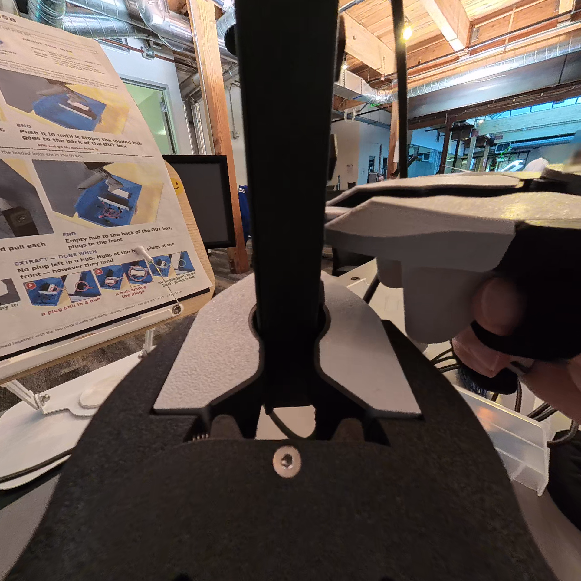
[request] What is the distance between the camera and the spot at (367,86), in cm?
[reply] About 486 centimeters from the camera.
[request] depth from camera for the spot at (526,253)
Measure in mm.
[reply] Approximately 67 millimeters.
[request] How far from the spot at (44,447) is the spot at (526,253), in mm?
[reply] Around 471 millimeters.
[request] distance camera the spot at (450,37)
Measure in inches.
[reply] Roughly 149 inches.
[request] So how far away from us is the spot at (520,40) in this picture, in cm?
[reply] The spot at (520,40) sits about 374 centimeters away.
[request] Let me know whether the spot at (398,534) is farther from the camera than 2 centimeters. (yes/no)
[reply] Yes
